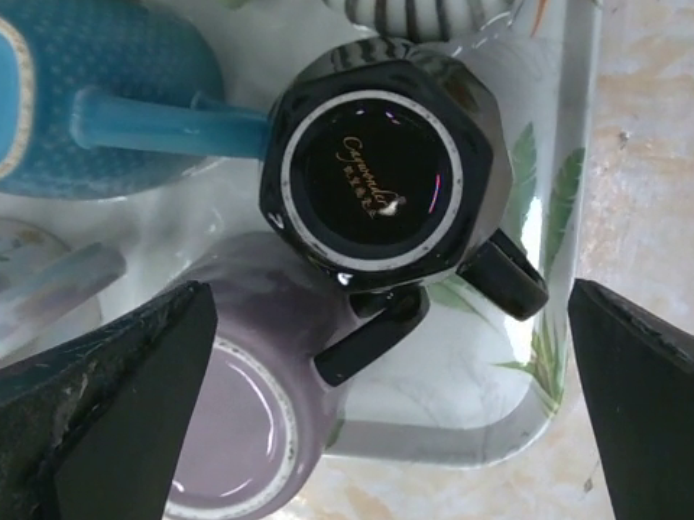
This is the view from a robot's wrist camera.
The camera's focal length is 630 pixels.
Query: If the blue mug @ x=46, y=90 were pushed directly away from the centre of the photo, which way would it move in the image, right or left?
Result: Left
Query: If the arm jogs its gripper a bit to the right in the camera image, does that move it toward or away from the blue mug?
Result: Away from
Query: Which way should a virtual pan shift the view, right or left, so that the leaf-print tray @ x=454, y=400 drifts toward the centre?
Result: Right
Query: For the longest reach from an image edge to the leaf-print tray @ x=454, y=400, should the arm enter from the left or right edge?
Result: Left
